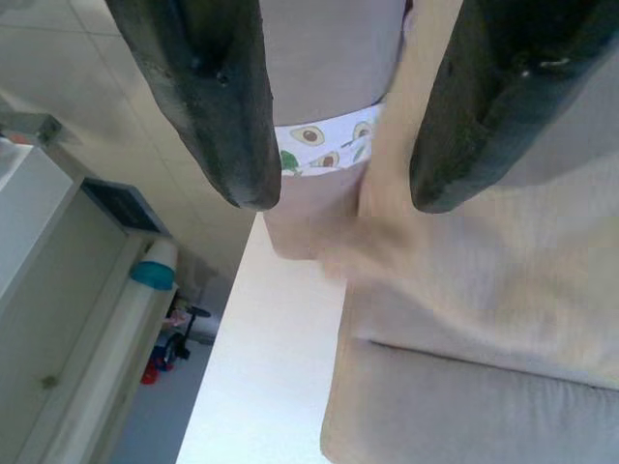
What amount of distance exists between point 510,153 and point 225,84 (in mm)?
50

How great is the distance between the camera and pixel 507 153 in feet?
0.225

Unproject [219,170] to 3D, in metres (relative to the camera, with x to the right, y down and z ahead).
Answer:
(-0.017, -0.011, 0.075)

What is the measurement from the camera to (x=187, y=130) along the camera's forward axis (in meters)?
0.066

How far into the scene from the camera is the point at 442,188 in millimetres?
86

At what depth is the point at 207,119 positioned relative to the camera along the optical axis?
6.2 centimetres

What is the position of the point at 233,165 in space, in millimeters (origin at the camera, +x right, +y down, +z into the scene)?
(-14, -12, 74)

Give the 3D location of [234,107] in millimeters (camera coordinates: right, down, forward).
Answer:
(-12, -19, 62)

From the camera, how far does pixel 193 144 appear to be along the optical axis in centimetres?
7.0

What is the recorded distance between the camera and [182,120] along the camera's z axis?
64 mm

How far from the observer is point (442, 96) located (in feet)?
0.244

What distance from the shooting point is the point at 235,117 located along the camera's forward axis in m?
0.063

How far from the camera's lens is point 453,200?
9.1cm
